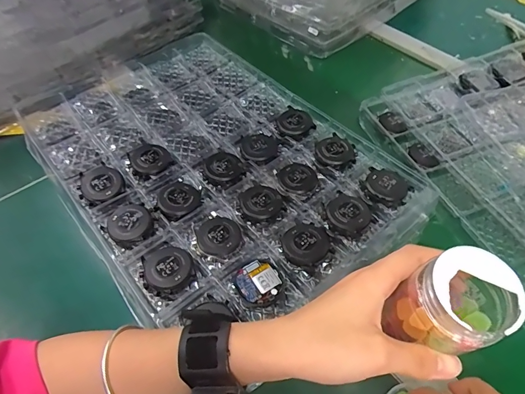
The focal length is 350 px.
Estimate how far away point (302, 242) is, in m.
0.33
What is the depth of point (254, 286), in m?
0.31
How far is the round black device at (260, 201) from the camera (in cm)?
37.4
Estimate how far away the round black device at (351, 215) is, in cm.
36.1
